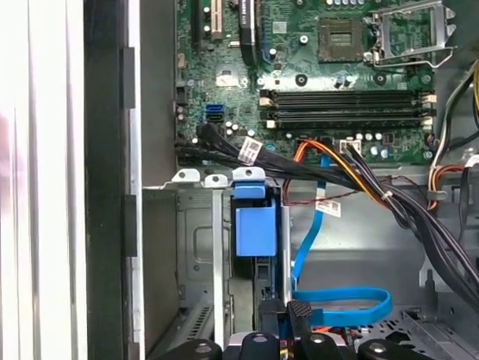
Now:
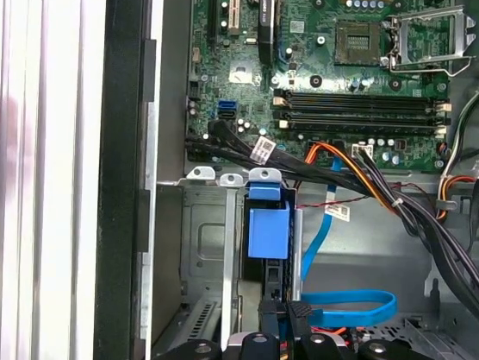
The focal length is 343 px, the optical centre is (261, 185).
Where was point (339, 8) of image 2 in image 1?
[320, 6]
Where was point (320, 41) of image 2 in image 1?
[303, 40]
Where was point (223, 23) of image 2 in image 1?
[206, 28]
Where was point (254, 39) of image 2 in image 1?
[238, 42]
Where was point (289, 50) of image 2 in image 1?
[272, 51]
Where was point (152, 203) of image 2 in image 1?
[139, 207]
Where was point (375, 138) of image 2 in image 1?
[362, 133]
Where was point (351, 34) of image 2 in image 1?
[333, 32]
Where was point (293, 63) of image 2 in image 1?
[278, 63]
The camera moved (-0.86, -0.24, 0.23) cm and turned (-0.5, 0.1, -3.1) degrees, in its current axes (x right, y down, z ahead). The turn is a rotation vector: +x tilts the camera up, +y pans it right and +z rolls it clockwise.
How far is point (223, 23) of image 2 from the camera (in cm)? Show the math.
Match in image 1: (206, 28)
Lens distortion: small
Without the rotation = (206, 28) rotated by (0.5, -0.1, 3.1) degrees = (214, 22)
Disparity in x = 214 - 223 = -9 px, too small to triangulate
Estimated depth ~ 31.4 cm
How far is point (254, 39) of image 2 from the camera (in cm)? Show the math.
Match in image 1: (238, 42)
Lens distortion: small
Without the rotation = (238, 42) rotated by (0.5, -0.1, 3.1) degrees = (245, 37)
Disparity in x = 245 - 254 = -9 px, too small to triangulate
Estimated depth ~ 32.3 cm
